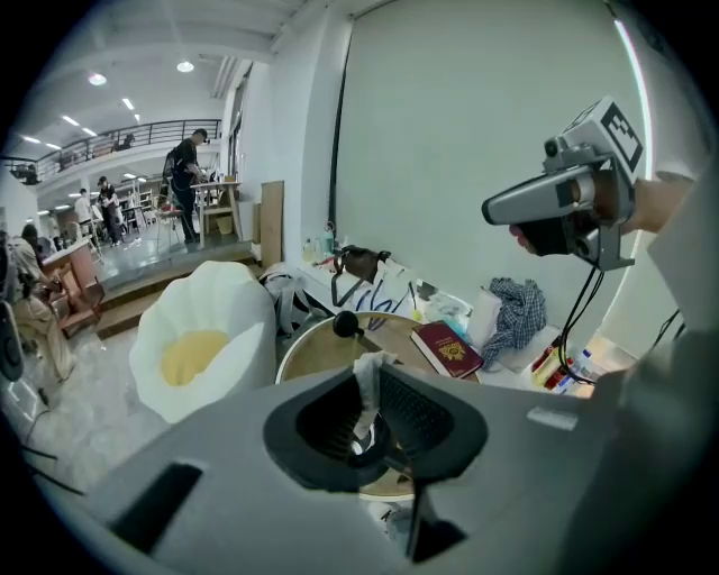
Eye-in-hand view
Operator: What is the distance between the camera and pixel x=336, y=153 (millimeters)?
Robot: 1098 mm
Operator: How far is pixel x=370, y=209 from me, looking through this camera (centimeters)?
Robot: 106.2 cm
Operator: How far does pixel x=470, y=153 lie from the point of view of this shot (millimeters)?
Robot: 582 mm
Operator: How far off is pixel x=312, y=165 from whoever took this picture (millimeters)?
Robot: 1045 mm
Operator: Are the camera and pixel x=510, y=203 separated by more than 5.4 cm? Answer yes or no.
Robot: Yes
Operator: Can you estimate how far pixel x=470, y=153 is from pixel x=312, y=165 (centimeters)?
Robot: 100.4 cm
